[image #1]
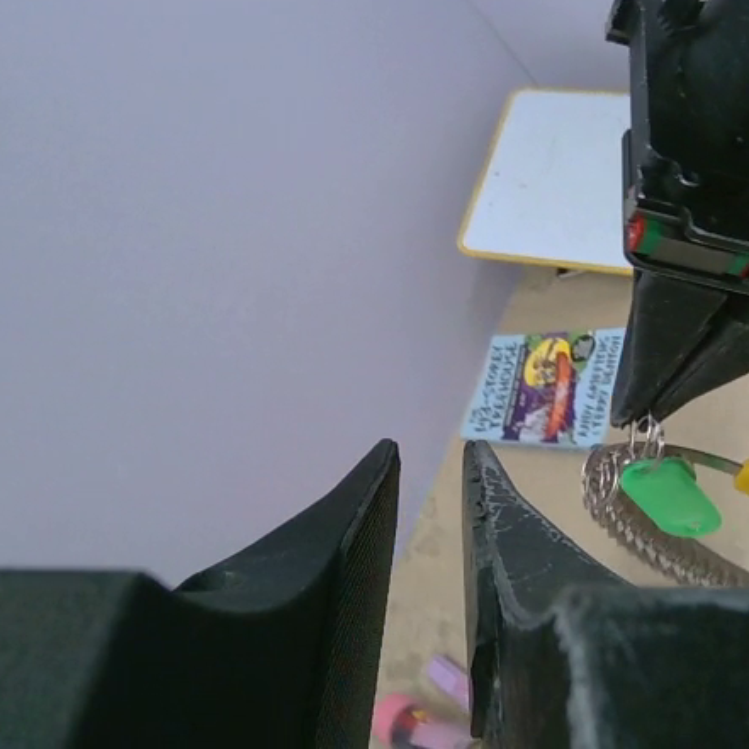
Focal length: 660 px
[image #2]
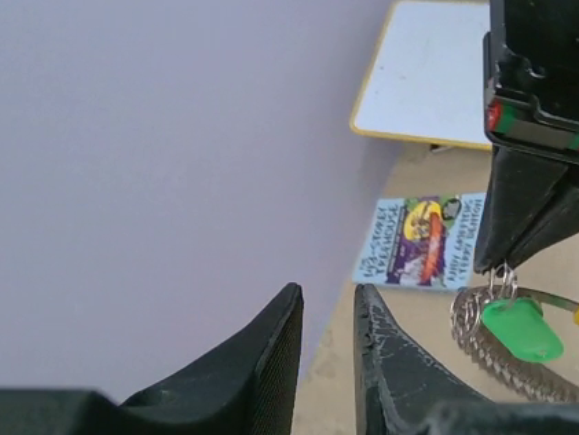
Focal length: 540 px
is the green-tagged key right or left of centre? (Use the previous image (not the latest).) right
